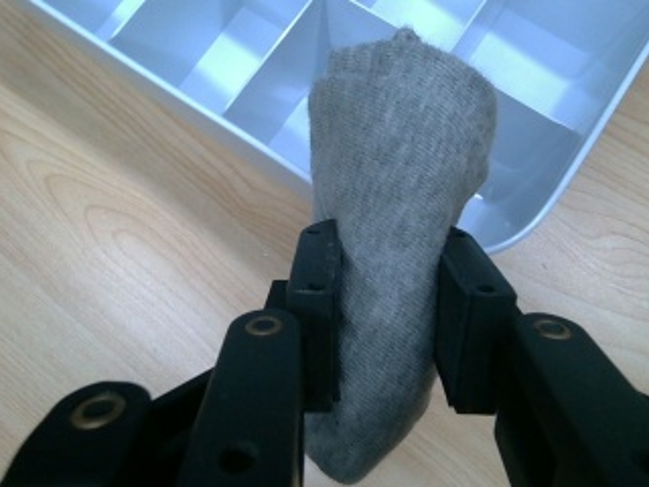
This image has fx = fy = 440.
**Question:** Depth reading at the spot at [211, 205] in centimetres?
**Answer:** roughly 23.5 centimeters

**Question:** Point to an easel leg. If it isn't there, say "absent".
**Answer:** absent

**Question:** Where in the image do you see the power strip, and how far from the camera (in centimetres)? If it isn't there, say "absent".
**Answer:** absent

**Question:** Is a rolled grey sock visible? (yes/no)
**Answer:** yes

